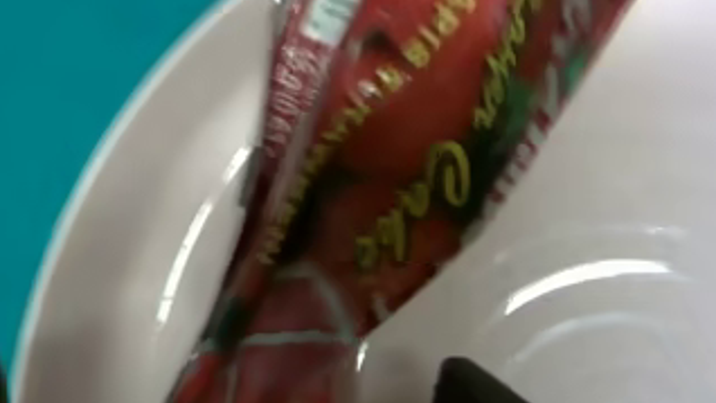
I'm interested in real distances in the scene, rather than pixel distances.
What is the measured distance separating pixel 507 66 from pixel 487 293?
5.4 centimetres

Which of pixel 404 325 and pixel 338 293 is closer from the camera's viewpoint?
pixel 338 293

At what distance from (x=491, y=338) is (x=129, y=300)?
2.31 inches

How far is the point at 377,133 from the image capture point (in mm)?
80

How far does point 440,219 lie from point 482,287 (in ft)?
0.149

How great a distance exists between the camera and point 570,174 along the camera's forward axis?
0.126 meters

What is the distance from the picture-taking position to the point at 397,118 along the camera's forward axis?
80 millimetres

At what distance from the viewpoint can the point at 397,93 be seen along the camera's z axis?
8.0 centimetres

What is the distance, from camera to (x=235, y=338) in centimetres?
8.8

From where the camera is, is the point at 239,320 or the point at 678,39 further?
the point at 678,39

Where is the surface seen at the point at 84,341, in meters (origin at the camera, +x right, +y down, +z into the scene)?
(-0.044, 0.023, 0.116)

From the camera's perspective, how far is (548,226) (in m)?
0.125

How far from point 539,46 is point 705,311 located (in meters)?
0.063

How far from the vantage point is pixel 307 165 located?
0.267ft

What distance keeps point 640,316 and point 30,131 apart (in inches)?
4.38

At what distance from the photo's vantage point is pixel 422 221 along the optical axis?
0.082 metres

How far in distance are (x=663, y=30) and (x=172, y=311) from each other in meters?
0.091

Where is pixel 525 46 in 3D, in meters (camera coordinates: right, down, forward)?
(0.017, -0.016, 0.079)

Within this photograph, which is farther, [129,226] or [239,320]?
[129,226]

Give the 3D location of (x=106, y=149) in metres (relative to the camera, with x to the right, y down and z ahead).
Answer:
(-0.041, -0.008, 0.115)

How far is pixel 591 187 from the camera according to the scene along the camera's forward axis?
0.411 ft
